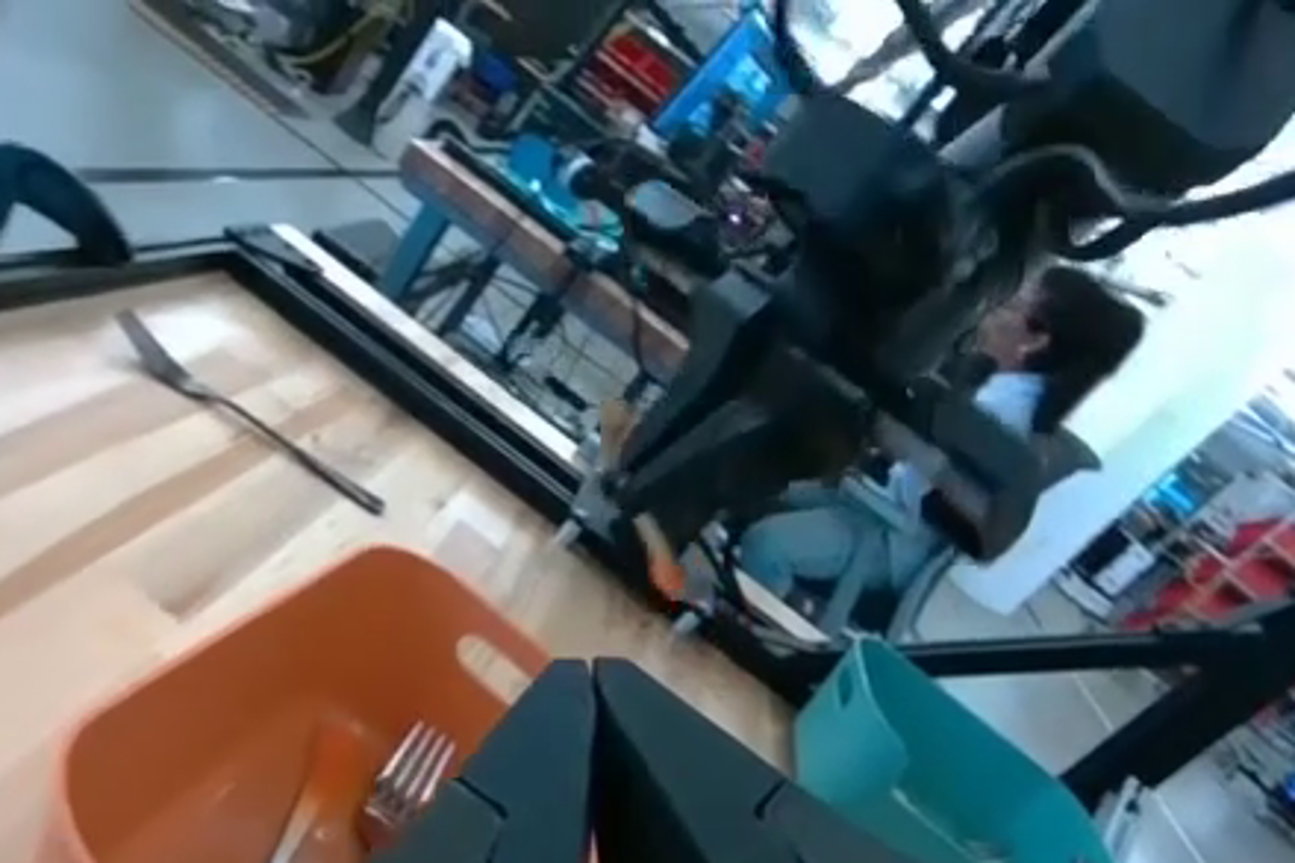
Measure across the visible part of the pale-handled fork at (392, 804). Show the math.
Actual size ≈ 5.3 cm
Edges: (367, 843), (441, 732)
Size in the image = sqrt((441 - 367)^2 + (843 - 732)^2) = 133 px
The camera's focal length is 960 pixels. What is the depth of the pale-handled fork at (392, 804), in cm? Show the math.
Distance = focal length * actual size / size in the image = 960 * 5.3 / 133 = 38.3 cm
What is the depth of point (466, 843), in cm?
6.4
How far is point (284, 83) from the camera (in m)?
5.039
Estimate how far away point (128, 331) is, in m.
0.515
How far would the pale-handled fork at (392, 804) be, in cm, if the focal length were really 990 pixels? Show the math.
Distance = focal length * actual size / size in the image = 990 * 5.3 / 133 = 39.5 cm
